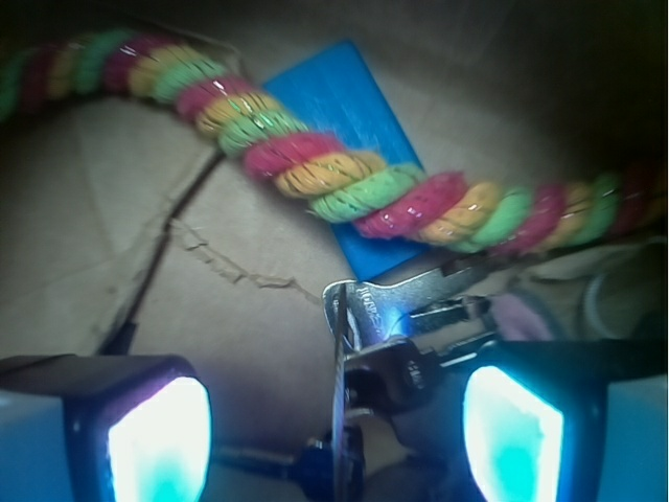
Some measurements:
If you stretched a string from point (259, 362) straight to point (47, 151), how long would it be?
9.7 cm

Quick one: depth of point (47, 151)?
10.5 cm

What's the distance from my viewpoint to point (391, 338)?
10.0 cm

